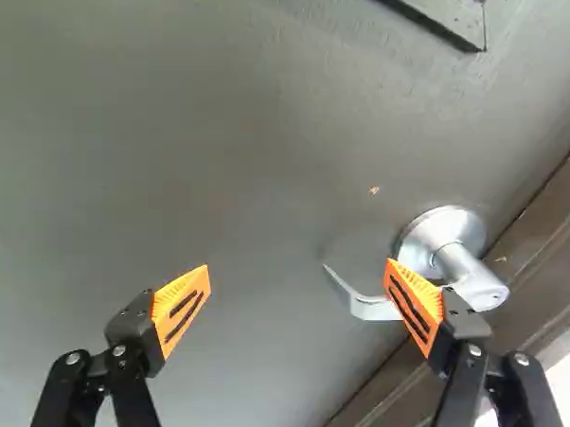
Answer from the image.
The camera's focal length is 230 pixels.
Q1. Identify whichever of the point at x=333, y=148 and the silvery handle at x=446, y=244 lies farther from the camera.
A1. the silvery handle at x=446, y=244

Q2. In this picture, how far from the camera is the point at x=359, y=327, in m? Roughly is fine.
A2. about 0.28 m

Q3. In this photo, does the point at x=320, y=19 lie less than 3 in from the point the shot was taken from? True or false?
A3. false

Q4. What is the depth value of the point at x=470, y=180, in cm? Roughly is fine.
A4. about 20 cm

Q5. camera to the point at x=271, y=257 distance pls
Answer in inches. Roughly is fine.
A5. about 9 in

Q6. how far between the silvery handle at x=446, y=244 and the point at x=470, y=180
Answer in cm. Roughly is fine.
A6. about 6 cm

